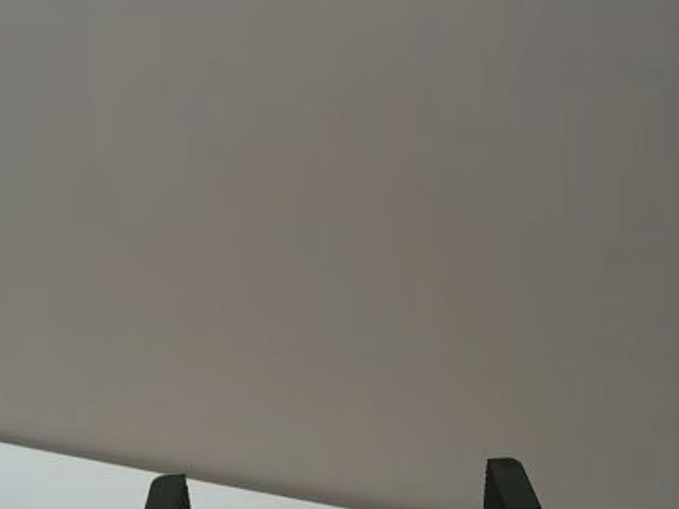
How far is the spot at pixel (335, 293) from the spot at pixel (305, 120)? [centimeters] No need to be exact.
9

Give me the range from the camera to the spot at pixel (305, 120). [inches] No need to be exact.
15

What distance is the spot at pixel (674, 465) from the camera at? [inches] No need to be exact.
14

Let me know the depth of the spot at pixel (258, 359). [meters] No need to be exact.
0.42

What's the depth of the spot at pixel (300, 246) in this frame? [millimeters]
391

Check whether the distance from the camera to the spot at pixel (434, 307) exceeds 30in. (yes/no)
no

